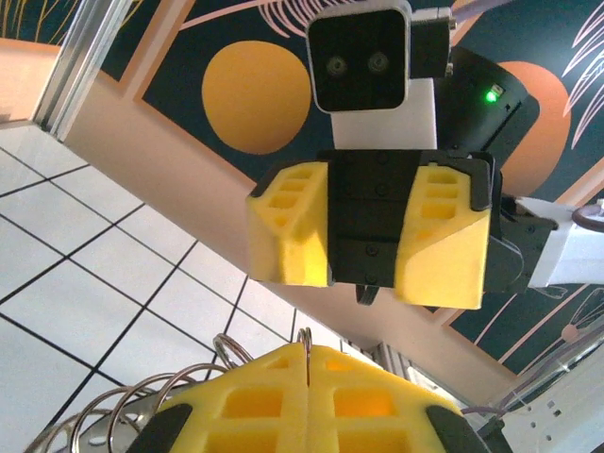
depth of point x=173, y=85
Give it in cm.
60.4 cm
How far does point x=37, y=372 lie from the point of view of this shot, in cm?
30.2 cm
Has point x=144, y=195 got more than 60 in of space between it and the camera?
nope
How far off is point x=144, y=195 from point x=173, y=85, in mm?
202 mm
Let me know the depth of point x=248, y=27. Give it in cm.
56.7 cm
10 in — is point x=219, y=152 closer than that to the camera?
nope
